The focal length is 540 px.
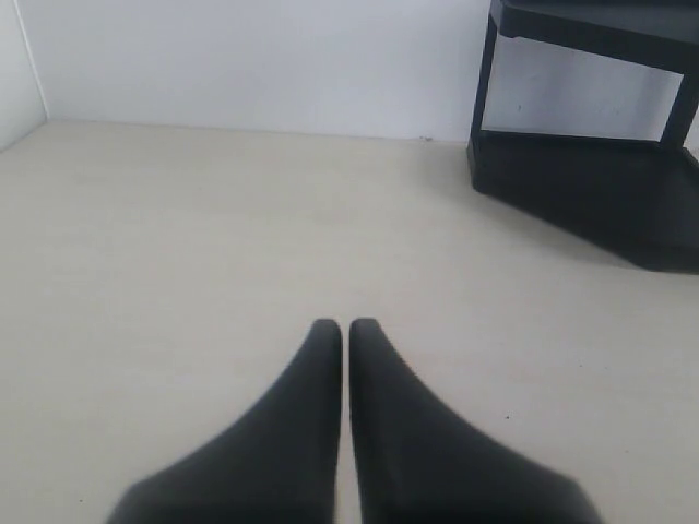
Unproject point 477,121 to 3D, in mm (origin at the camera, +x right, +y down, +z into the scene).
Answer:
(150, -134, 622)

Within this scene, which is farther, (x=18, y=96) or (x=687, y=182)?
(x=18, y=96)

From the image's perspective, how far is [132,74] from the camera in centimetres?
69.1

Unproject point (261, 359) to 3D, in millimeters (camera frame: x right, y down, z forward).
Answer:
(-58, 83, 366)

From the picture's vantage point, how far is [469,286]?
1.426 feet

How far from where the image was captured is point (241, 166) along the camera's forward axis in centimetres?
62.0

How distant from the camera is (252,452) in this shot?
6.4 centimetres

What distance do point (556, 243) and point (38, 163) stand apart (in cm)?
56.4

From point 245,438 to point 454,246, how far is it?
431mm

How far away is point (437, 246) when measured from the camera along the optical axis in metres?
0.48

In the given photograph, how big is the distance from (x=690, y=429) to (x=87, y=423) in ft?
1.18

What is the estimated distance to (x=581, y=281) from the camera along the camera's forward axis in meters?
0.44

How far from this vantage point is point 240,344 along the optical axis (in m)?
0.38

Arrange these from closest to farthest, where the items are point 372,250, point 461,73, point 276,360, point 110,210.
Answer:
point 276,360 → point 372,250 → point 110,210 → point 461,73

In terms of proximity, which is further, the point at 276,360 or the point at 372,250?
the point at 372,250

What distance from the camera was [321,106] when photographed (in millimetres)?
684

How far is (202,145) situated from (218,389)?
40.0cm

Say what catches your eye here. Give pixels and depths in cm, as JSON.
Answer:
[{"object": "side wall", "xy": [16, 66], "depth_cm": 67.3}]
